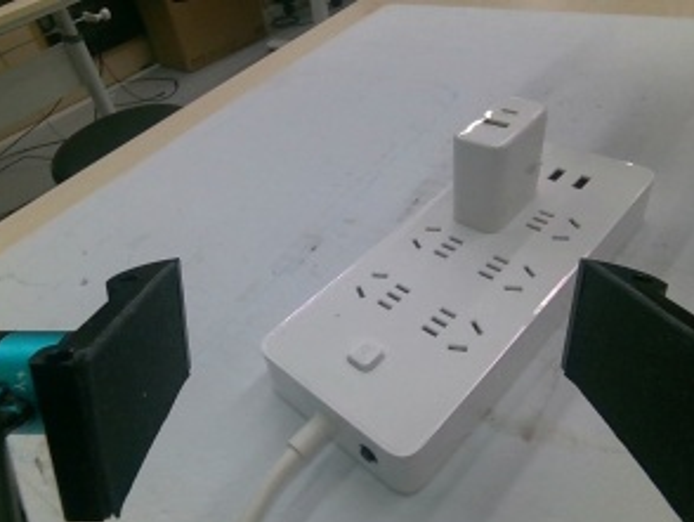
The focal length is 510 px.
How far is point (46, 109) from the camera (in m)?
2.228
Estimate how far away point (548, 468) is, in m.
0.197
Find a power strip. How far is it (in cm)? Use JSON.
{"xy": [402, 350], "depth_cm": 21.2}
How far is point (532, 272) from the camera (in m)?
0.233
